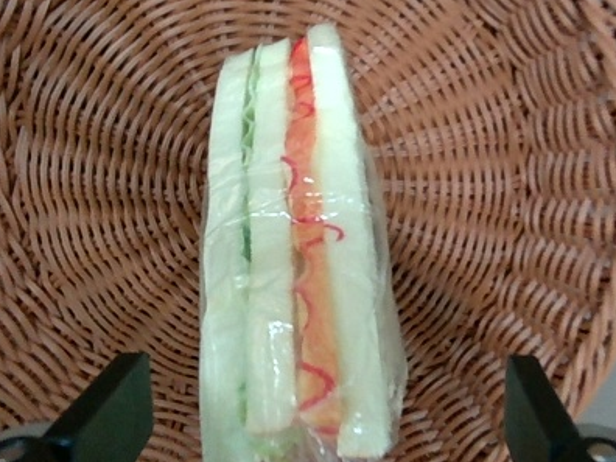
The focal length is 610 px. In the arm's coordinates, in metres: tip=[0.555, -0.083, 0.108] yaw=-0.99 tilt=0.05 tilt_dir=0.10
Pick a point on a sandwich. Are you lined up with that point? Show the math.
Sandwich: pixel (291, 287)
Going straight down, the gripper lands at: (332, 364)
Offset right in the picture ~ -0.010 m
Offset up in the picture ~ 0.021 m
Picture right, in the arm's axes = (cos(yaw), sin(yaw)) = (cos(-0.99), sin(-0.99)) = (0.549, -0.836)
Picture up, in the arm's axes = (-sin(yaw), cos(yaw)) = (0.836, 0.549)
Move = offset right * picture right + offset up * picture up = -0.010 * (0.549, -0.836) + 0.021 * (0.836, 0.549) = (0.012, 0.020) m
Target = tip + move = (0.555, -0.083) + (0.012, 0.020) = (0.567, -0.063) m
Distance to move = sqrt(0.012**2 + 0.020**2) = 0.023 m
Lined up (within 0.02 m)? 0.023 >= 0.02, so no
